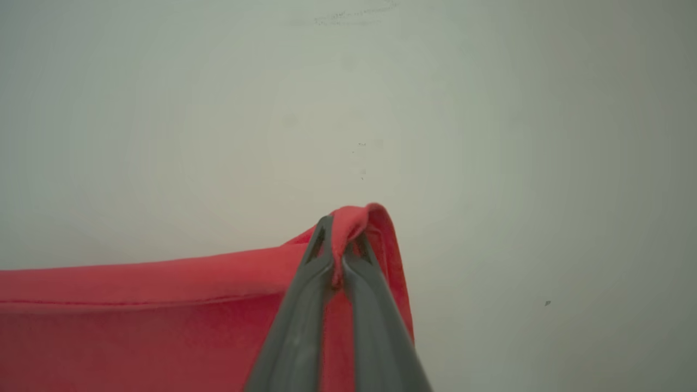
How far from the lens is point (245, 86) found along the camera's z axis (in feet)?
1.065

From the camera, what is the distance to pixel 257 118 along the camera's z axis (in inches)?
12.69

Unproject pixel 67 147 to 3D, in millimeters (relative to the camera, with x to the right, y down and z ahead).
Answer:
(-379, -92, 346)

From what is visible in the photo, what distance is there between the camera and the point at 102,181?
343mm

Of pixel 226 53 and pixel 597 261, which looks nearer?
pixel 597 261

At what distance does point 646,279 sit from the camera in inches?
9.94

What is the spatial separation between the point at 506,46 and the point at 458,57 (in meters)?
0.056

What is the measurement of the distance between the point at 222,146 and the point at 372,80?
0.198 metres

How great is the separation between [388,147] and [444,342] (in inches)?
8.36

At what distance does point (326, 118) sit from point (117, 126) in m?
0.277

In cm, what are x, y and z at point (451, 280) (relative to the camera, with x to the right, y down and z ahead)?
(10.4, 6.5, 26.6)

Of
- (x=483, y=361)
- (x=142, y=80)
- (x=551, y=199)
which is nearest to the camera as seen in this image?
(x=551, y=199)

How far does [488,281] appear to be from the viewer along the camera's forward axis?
10.38 inches

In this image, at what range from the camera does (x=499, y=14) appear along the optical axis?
0.297 meters

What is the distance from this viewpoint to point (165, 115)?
334 mm

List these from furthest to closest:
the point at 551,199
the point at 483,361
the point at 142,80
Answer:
the point at 142,80, the point at 483,361, the point at 551,199

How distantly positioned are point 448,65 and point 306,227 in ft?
0.824

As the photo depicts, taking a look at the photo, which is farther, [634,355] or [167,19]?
[167,19]

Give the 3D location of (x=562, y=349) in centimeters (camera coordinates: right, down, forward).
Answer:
(22.9, 14.3, 27.4)

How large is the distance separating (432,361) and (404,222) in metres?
0.160

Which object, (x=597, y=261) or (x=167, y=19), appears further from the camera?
(x=167, y=19)

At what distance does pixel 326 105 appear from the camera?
0.319 metres

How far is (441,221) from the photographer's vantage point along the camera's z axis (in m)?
0.254
